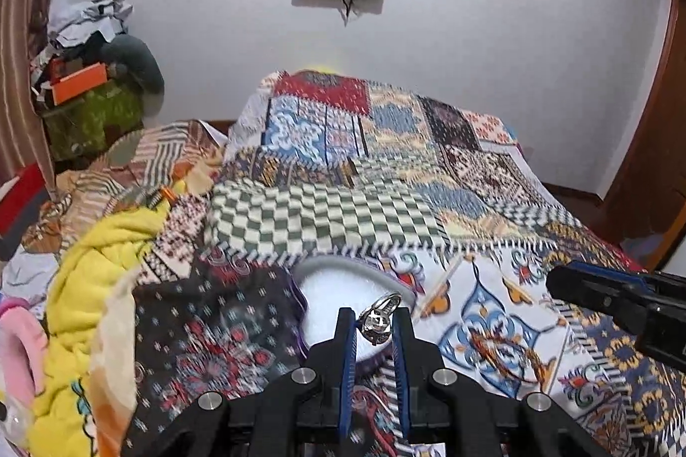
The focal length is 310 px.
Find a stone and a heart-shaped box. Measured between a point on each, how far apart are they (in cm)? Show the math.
Stone: at (380, 319), depth ≈ 12.7 cm
Heart-shaped box: at (334, 264), depth ≈ 25.5 cm
Offset in the image plane ≈ 3.9 cm
Depth offset = 25.5 - 12.7 = 12.8 cm
Total distance = sqrt(offset in the image plane^2 + depth offset^2) = sqrt(3.9^2 + 12.8^2) = 13.4 cm
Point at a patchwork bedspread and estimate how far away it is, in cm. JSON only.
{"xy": [500, 334], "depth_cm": 26.1}
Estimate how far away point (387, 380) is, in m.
0.21
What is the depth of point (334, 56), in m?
1.26
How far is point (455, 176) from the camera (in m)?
0.63
